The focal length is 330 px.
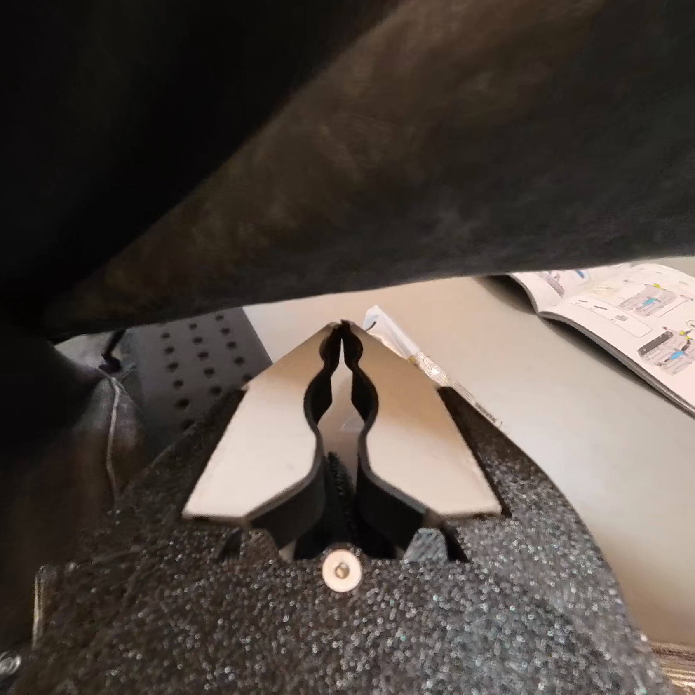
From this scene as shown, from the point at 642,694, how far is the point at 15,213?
0.609ft

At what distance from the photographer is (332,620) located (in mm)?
45

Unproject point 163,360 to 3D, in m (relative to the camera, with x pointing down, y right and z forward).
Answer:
(0.012, -0.148, 0.266)

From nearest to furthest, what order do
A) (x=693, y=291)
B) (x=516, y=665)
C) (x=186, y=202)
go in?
(x=516, y=665), (x=186, y=202), (x=693, y=291)

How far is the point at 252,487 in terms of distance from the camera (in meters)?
0.07

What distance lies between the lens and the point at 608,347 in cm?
25.8

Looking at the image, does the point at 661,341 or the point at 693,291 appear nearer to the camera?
the point at 661,341

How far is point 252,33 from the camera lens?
0.254ft

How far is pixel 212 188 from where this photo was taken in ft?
0.31

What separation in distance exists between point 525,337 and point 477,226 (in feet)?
0.81

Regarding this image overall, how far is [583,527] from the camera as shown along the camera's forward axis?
0.06 meters

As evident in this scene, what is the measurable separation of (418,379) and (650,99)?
71 mm

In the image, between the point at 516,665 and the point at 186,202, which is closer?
the point at 516,665

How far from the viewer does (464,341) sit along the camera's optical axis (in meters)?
0.29

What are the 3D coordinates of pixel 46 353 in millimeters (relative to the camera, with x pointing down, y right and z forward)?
(4, -181, 199)

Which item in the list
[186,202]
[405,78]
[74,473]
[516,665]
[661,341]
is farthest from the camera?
[661,341]

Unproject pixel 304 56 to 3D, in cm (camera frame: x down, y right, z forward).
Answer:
(-6.6, -1.0, 7.8)

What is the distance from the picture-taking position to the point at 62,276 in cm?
13.7

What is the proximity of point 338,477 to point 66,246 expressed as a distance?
0.576 feet

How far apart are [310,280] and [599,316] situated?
0.28 m

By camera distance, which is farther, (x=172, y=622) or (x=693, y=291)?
(x=693, y=291)

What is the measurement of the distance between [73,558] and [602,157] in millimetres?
292

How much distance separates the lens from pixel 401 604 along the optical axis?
0.05 meters
